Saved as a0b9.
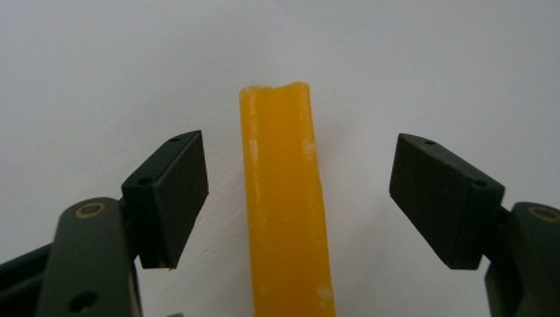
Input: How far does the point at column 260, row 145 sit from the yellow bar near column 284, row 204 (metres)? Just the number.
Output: 0.023
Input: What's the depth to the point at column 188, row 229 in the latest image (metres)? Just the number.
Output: 0.090
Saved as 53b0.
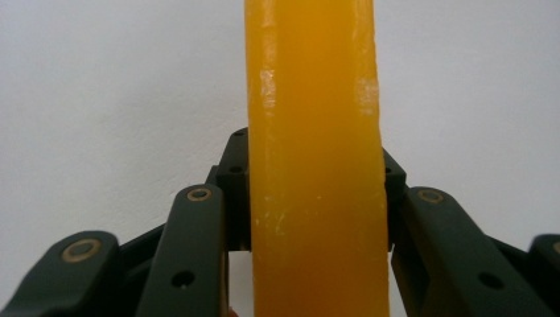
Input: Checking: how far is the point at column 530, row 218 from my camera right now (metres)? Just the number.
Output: 0.152
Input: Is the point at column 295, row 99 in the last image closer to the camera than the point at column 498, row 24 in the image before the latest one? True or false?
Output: true
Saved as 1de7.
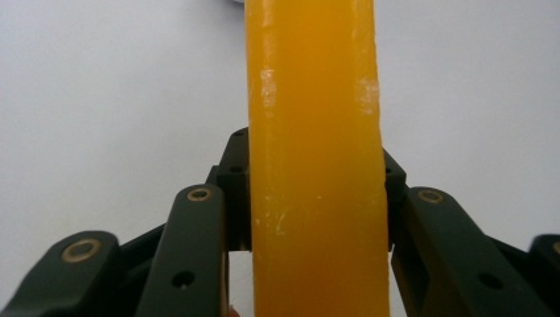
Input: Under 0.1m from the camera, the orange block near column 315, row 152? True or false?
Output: true
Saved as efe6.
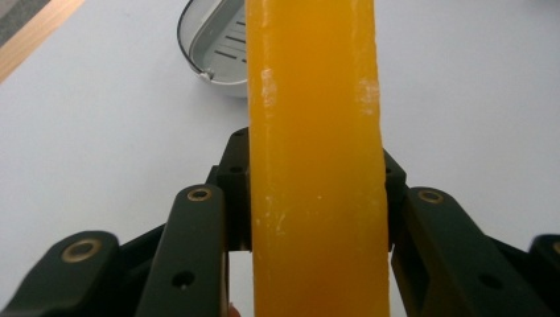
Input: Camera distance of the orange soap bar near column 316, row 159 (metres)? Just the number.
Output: 0.072
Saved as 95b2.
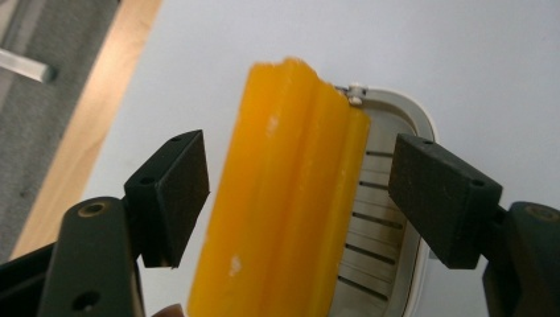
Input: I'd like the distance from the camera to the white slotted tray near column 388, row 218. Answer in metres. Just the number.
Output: 0.143
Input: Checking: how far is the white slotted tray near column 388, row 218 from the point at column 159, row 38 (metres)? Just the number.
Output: 0.228
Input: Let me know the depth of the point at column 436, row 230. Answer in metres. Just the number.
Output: 0.083
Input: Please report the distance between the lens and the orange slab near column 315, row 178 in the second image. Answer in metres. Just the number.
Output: 0.072
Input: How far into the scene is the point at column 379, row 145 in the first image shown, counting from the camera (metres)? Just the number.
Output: 0.175
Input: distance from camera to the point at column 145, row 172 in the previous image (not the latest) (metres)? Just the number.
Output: 0.245
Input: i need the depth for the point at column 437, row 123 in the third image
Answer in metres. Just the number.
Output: 0.207
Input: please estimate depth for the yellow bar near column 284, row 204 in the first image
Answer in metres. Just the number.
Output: 0.102
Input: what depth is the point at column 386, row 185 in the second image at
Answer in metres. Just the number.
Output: 0.081
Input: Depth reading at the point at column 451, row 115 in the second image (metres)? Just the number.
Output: 0.159
